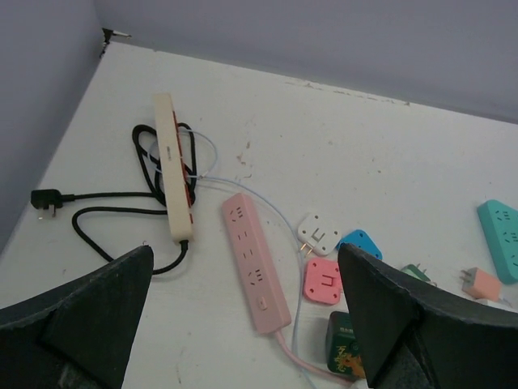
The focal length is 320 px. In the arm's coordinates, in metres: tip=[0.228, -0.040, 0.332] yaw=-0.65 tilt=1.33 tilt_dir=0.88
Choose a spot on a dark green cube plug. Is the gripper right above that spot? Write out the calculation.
Dark green cube plug: pixel (342, 348)
Where the gripper would land: (219, 324)
Error right in the image ~ 0.148 m
Error up in the image ~ -0.034 m
Image right, in the arm's axes = (cos(yaw), sin(yaw)) = (cos(-0.65), sin(-0.65)) = (0.796, -0.605)
Image up, in the arm's axes = (-sin(yaw), cos(yaw)) = (0.605, 0.796)
Move = error right * image right + error up * image up = 0.148 * (0.796, -0.605) + (-0.034) * (0.605, 0.796) = (0.097, -0.117) m
New position = tip + move = (0.228, -0.040) + (0.097, -0.117) = (0.325, -0.157) m
Length of the move = sqrt(0.097**2 + (-0.117)**2) = 0.152 m
Lined up (within 0.02 m)? 0.152 >= 0.02, so no
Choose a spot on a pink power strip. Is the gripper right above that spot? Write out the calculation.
Pink power strip: pixel (263, 291)
Where the gripper would land: (219, 324)
Error right in the image ~ 0.055 m
Error up in the image ~ 0.038 m
Image right, in the arm's axes = (cos(yaw), sin(yaw)) = (cos(-0.65), sin(-0.65)) = (0.796, -0.605)
Image up, in the arm's axes = (-sin(yaw), cos(yaw)) = (0.605, 0.796)
Move = error right * image right + error up * image up = 0.055 * (0.796, -0.605) + 0.038 * (0.605, 0.796) = (0.067, -0.003) m
New position = tip + move = (0.228, -0.040) + (0.067, -0.003) = (0.295, -0.043) m
Length of the move = sqrt(0.067**2 + (-0.003)**2) = 0.067 m
Lined up (within 0.02 m)? 0.067 >= 0.02, so no
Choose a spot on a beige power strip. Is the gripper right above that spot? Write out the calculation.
Beige power strip: pixel (175, 190)
Where the gripper would land: (219, 324)
Error right in the image ~ -0.073 m
Error up in the image ~ 0.168 m
Image right, in the arm's axes = (cos(yaw), sin(yaw)) = (cos(-0.65), sin(-0.65)) = (0.796, -0.605)
Image up, in the arm's axes = (-sin(yaw), cos(yaw)) = (0.605, 0.796)
Move = error right * image right + error up * image up = -0.073 * (0.796, -0.605) + 0.168 * (0.605, 0.796) = (0.044, 0.178) m
New position = tip + move = (0.228, -0.040) + (0.044, 0.178) = (0.272, 0.138) m
Length of the move = sqrt(0.044**2 + 0.178**2) = 0.183 m
Lined up (within 0.02 m)? 0.183 >= 0.02, so no
